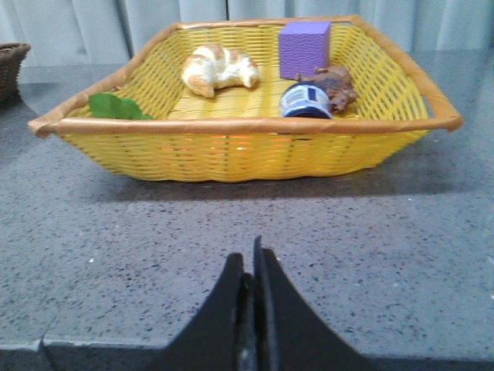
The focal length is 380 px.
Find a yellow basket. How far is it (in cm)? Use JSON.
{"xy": [232, 137], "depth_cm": 25.4}
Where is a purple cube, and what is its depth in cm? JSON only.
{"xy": [304, 40], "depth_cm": 48.7}
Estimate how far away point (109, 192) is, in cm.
31.2
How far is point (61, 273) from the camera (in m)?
0.230
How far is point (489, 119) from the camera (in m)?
0.393
